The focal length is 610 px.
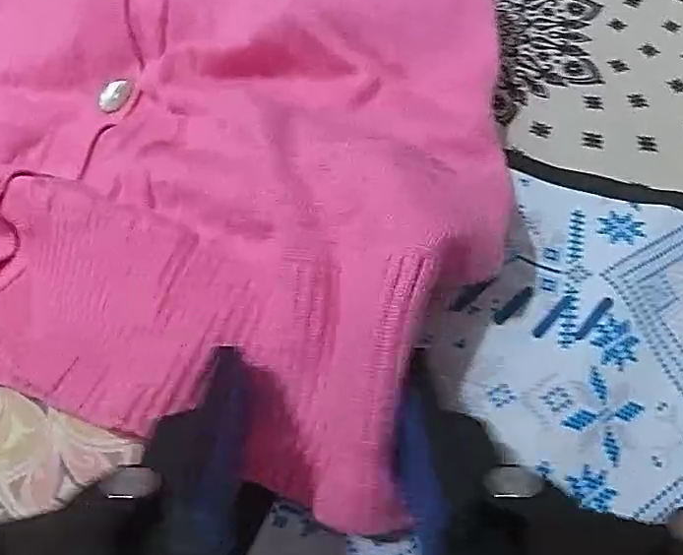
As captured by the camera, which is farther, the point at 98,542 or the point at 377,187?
the point at 377,187

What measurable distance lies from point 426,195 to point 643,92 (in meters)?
0.104

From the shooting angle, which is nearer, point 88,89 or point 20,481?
point 20,481

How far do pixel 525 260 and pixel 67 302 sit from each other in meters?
0.116

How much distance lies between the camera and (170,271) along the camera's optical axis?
0.140 metres

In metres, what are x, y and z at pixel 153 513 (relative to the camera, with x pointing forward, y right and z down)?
(0.076, -0.025, 0.033)

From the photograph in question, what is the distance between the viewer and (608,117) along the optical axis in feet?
0.577

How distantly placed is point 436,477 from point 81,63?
0.692ft

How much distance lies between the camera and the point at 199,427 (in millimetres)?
94

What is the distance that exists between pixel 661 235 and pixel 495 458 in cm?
9.7

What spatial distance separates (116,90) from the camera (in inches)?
8.13

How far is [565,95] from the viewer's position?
0.598 feet

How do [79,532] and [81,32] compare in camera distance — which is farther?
[81,32]

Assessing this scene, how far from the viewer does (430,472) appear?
0.085m

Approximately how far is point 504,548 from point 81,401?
98 millimetres

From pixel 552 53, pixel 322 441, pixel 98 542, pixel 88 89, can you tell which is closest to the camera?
pixel 98 542

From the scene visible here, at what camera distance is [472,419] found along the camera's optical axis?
0.319 ft

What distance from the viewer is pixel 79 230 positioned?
0.152m

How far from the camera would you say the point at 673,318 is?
136 millimetres

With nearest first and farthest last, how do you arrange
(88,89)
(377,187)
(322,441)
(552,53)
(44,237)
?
(322,441)
(377,187)
(44,237)
(552,53)
(88,89)

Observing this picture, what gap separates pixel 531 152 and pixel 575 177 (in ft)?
0.050

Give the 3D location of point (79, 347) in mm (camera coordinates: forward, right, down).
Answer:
(136, -63, 18)

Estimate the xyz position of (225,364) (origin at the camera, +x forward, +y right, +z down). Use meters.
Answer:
(0.115, -0.022, 0.017)
